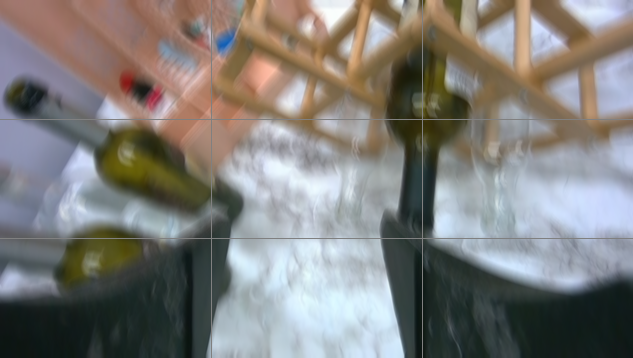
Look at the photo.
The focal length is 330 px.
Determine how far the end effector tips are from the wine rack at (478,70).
I'd put it at 19.7 cm.
